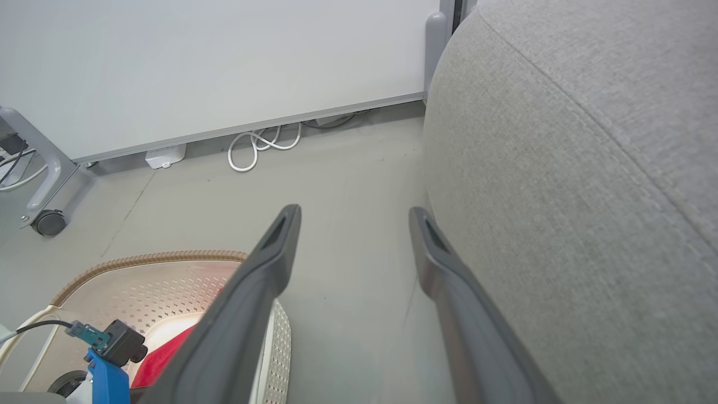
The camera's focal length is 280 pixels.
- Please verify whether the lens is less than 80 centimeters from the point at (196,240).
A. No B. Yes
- B. Yes
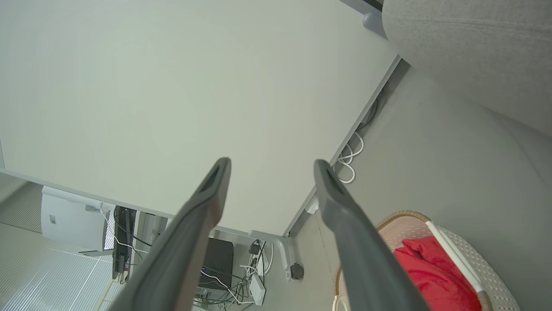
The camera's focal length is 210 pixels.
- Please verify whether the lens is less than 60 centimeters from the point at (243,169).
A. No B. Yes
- A. No
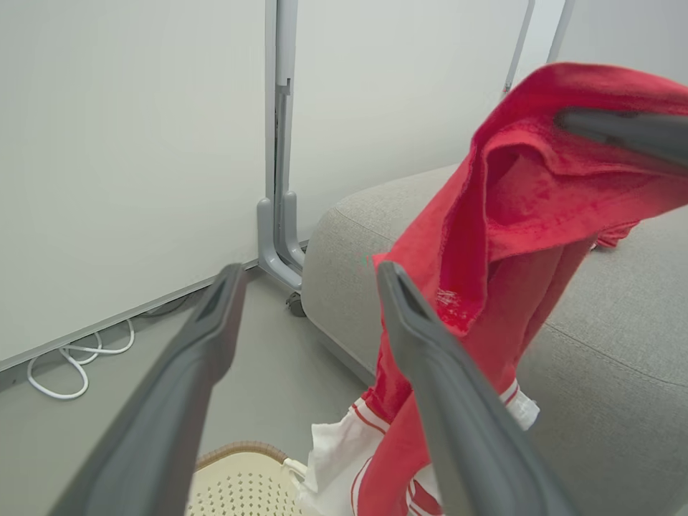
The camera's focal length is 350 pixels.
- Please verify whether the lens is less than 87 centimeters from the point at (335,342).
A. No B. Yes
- B. Yes
